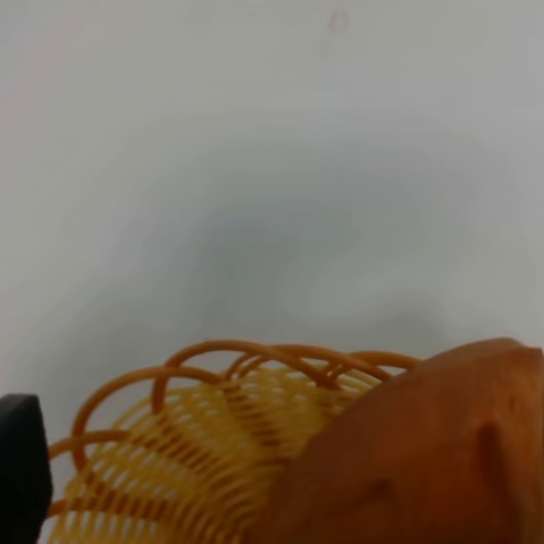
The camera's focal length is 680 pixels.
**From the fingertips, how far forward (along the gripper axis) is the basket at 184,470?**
~6.8 cm

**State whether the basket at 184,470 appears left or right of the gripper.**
left

